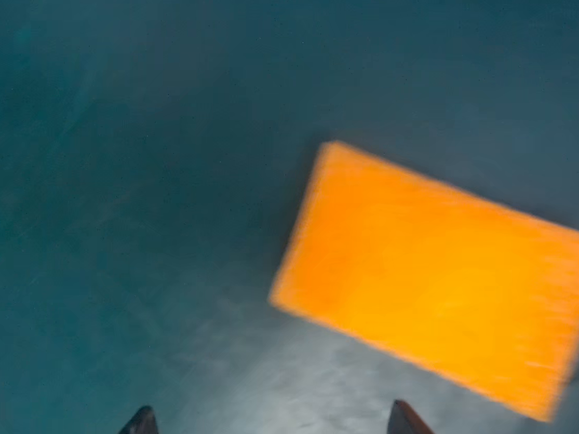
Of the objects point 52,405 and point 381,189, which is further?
point 52,405

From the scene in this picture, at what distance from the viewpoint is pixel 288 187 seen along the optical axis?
6.73 inches

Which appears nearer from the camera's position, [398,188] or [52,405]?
[398,188]

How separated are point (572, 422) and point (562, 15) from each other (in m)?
0.167

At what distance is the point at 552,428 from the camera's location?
165 mm

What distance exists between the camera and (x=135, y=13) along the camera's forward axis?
17.4 centimetres

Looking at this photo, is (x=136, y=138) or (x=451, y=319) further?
(x=136, y=138)

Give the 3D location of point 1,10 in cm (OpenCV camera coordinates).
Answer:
(-15.4, -10.2, 17.8)

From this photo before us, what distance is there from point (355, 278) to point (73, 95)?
0.546ft

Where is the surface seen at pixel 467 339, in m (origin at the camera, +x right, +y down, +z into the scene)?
(0.075, 0.049, 0.152)

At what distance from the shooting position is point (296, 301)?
158 mm

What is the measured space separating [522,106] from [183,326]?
18.5 cm

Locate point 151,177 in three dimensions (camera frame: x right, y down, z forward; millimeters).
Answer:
(-71, -19, 175)

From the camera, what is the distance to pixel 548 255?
0.151 meters

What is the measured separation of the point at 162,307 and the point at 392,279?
11.4cm

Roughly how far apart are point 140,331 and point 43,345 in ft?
0.189

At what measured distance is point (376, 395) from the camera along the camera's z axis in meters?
0.170

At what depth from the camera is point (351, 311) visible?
156mm

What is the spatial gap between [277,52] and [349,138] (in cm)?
5.2

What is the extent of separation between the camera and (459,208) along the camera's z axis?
0.508 ft

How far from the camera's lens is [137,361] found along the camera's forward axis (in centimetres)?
17.7
